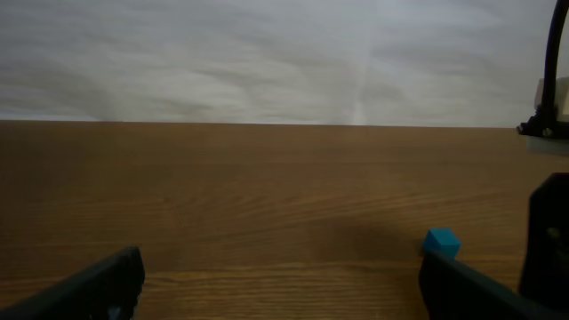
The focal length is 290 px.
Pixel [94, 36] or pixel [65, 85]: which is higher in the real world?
Pixel [94, 36].
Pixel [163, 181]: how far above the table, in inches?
0.0 inches.
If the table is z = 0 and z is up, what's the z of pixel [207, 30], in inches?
7.2 inches.
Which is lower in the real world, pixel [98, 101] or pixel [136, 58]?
Pixel [98, 101].
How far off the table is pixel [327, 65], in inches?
5.1 inches.
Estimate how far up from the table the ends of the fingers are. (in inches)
6.7 inches.
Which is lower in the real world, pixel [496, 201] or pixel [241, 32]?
Pixel [496, 201].
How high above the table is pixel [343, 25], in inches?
8.1 inches.
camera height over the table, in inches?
9.8 inches.
